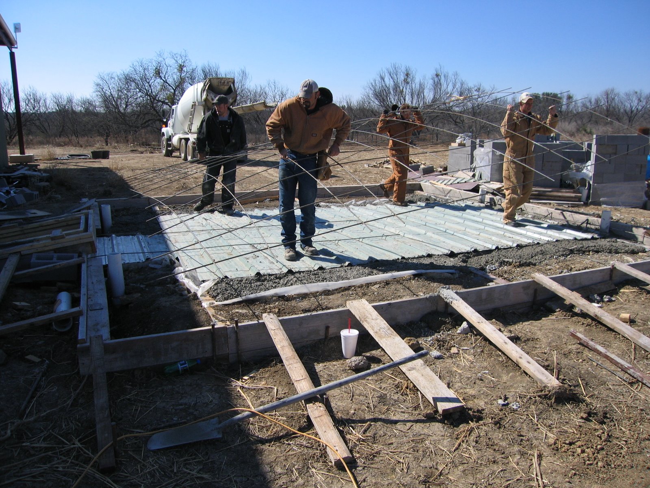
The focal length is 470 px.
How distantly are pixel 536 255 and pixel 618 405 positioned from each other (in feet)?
8.43

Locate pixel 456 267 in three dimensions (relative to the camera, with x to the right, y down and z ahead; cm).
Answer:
(130, 23, 461)

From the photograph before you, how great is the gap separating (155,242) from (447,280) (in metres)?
3.42

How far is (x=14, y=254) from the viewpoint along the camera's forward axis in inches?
169

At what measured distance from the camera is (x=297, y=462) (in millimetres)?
2279

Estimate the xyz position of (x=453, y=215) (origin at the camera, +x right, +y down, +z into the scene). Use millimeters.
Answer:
(1934, -425, 7035)

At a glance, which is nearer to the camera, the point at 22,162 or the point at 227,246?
the point at 227,246

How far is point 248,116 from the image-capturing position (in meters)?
25.5

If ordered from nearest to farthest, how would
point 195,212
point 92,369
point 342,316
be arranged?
point 92,369
point 342,316
point 195,212

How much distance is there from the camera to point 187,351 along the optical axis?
3078 mm

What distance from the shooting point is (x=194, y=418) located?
8.52 feet

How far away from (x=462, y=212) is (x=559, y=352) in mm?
4085

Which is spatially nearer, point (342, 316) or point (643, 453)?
point (643, 453)

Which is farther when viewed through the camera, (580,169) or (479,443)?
(580,169)

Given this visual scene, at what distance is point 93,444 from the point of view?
7.68 ft

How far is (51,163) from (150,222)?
10.5m

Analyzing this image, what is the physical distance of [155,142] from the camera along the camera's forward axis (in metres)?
28.0

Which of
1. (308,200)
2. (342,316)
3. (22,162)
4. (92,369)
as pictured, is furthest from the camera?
(22,162)

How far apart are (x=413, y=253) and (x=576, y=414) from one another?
105 inches

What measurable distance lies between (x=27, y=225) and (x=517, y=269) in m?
5.30

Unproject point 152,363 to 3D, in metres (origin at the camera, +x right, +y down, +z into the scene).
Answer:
(-1.11, 0.76, 2.99)

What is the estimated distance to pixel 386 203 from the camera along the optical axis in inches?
303

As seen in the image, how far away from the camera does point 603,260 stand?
507cm
